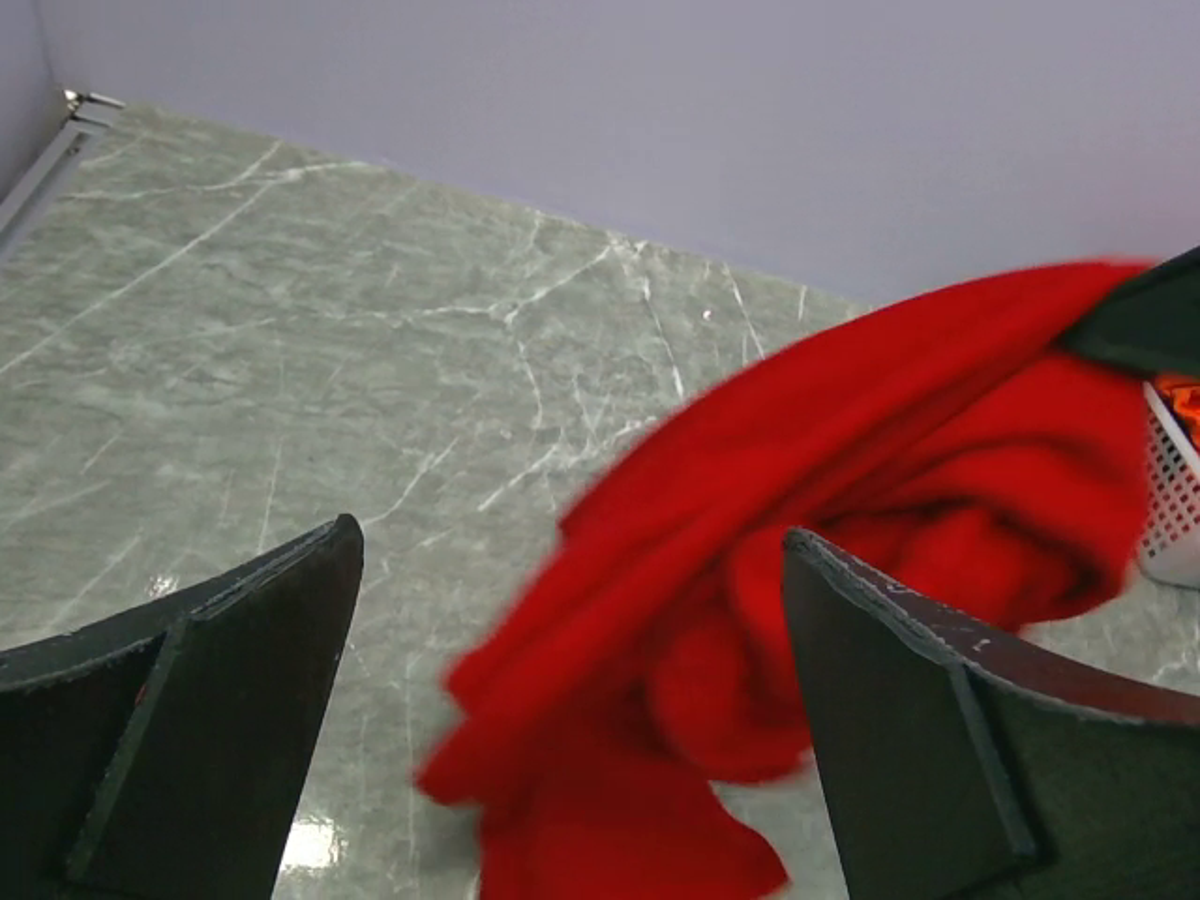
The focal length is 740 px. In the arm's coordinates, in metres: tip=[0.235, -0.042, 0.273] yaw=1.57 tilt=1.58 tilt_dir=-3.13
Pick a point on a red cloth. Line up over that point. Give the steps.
Red cloth: at (964, 454)
Going straight down, the gripper lands at: (391, 835)
Error right in the image ≈ 0.127 m
Error up in the image ≈ 0.065 m
Image right, in the arm's axes = (cos(yaw), sin(yaw)) = (cos(1.57), sin(1.57)) = (0.001, 1.000)
Image up, in the arm's axes = (-sin(yaw), cos(yaw)) = (-1.000, 0.001)
Move = error right × image right + error up × image up = 0.127 × (0.001, 1.000) + 0.065 × (-1.000, 0.001) = (-0.065, 0.127) m
Target = tip + move = (0.235, -0.042) + (-0.065, 0.127) = (0.170, 0.085) m
Distance to move = √((-0.065)² + 0.127²) = 0.143 m
Lined up before the move (within 0.02 m)? 0.143 ≥ 0.02, so no
